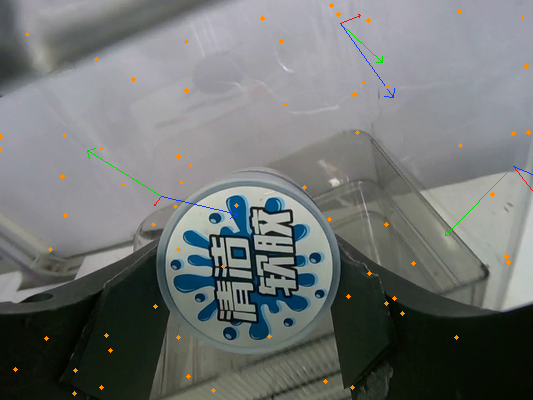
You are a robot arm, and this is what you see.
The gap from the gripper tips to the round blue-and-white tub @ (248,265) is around 4.3 centimetres.
